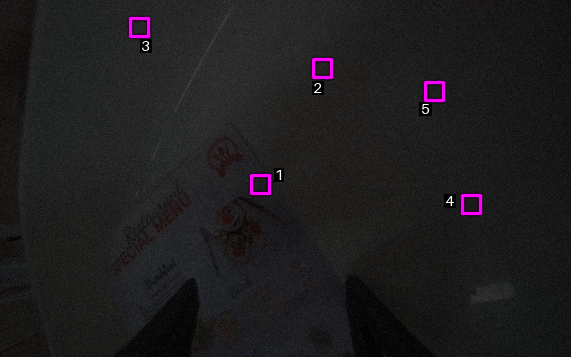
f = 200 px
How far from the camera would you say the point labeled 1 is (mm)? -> It's about 111 mm away.
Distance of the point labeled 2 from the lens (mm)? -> About 89 mm.
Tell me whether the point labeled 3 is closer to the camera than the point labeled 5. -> No
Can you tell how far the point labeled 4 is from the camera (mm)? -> That's 69 mm.
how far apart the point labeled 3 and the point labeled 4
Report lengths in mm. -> About 160 mm apart.
